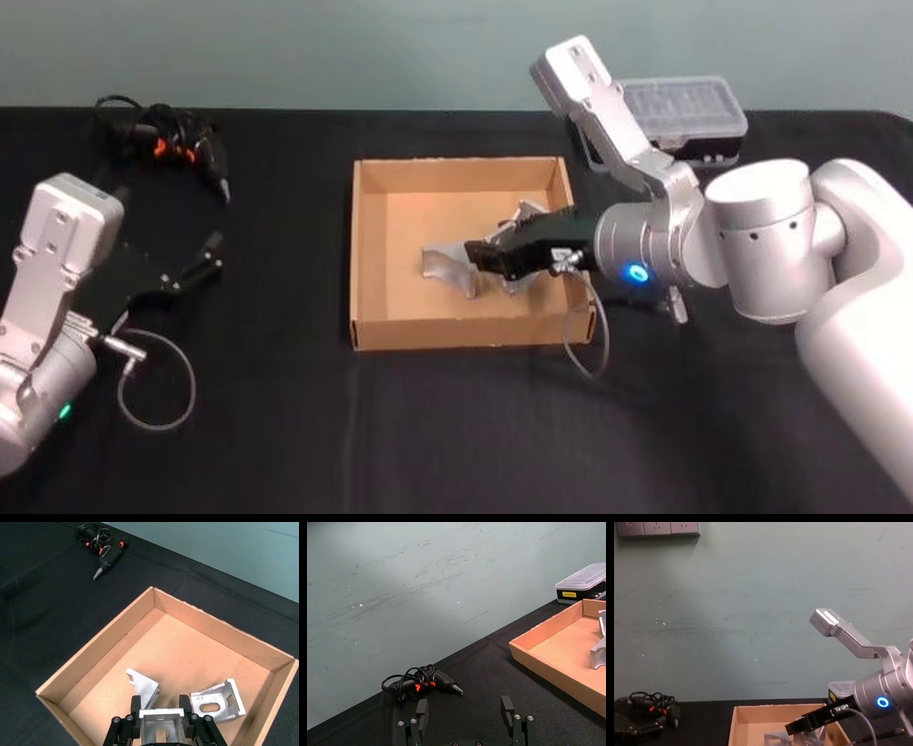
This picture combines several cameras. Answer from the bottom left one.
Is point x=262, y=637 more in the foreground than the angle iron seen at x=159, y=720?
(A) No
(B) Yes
A
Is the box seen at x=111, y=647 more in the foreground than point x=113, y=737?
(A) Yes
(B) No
B
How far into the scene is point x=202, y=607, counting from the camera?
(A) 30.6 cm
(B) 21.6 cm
A
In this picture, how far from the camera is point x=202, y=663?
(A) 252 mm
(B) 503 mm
A
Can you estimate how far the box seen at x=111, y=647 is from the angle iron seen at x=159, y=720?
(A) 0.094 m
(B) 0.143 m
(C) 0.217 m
B
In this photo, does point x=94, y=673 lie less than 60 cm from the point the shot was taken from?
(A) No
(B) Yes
B
